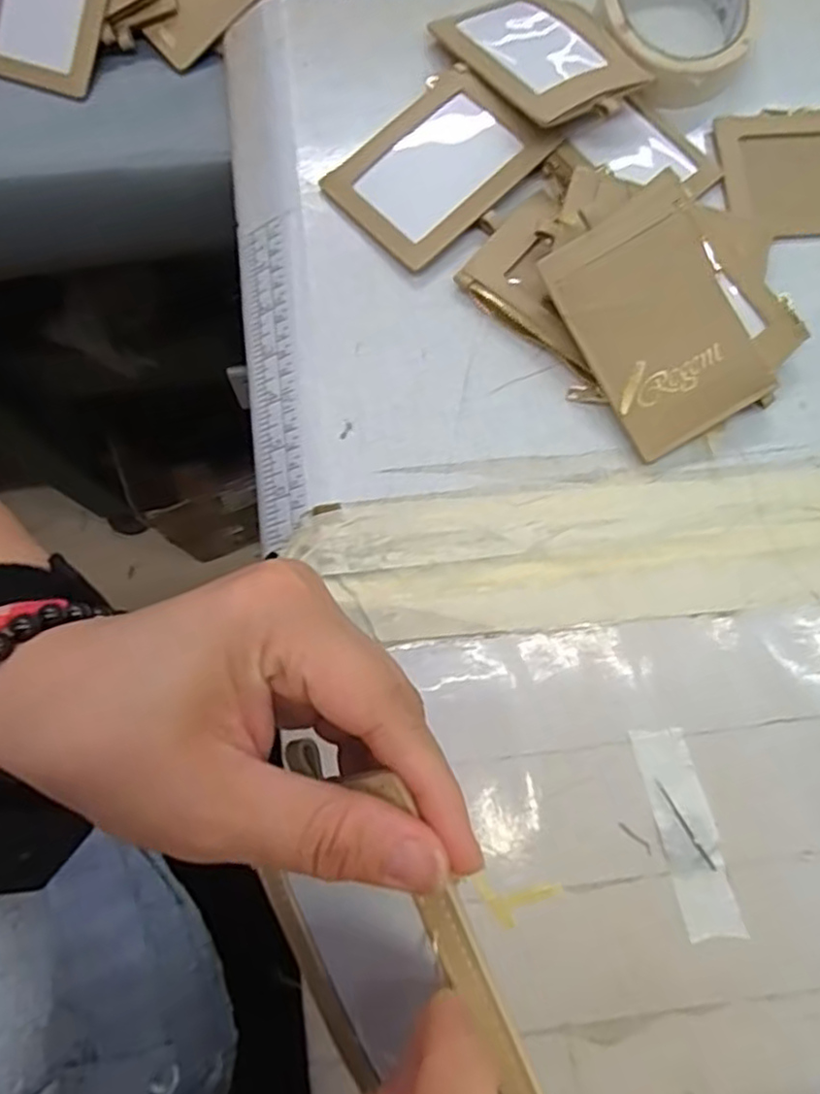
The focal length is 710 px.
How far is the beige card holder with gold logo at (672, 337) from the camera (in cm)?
34.2
